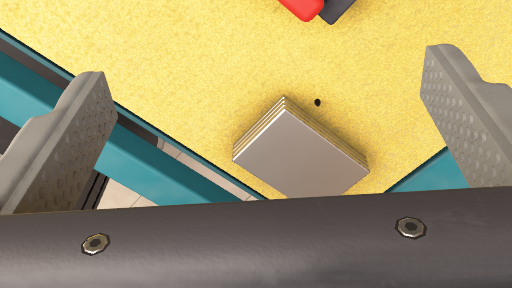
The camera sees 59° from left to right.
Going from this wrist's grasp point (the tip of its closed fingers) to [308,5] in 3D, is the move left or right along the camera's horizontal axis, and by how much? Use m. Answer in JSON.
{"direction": "right", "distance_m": 0.040}

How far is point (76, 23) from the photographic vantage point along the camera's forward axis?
443 millimetres

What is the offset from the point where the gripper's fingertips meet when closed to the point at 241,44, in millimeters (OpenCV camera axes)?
(-17, -78, 291)

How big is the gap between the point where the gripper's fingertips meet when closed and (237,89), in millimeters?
324

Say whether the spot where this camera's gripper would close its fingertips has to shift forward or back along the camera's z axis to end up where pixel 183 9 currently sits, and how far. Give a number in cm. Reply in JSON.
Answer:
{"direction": "forward", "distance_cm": 27.1}

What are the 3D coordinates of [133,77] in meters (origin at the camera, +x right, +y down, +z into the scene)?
(-0.129, -0.070, 0.477)

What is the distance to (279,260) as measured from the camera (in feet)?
0.222

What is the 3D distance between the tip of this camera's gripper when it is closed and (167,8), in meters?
0.304

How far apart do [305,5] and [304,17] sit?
0.40 inches

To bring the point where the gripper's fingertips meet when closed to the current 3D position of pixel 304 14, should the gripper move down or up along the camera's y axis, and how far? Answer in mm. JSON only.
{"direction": "up", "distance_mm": 84}

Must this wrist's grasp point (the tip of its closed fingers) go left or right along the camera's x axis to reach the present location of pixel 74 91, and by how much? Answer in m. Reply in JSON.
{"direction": "left", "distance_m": 0.062}

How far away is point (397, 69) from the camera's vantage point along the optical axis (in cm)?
46.6

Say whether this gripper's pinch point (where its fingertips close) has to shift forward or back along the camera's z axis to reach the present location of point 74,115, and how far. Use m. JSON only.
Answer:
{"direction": "back", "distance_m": 0.026}

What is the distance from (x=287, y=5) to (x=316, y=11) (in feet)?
0.080

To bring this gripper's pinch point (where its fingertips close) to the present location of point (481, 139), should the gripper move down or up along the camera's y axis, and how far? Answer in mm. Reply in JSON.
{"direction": "down", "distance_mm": 21}

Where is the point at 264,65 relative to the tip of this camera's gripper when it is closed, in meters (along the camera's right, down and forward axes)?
(0.006, -0.059, 0.304)

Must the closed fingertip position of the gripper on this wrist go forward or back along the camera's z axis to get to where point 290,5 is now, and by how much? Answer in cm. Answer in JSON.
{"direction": "forward", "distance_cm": 20.5}

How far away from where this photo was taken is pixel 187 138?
52.2 centimetres

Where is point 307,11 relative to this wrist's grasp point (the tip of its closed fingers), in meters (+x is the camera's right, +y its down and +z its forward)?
(0.039, -0.086, 0.207)
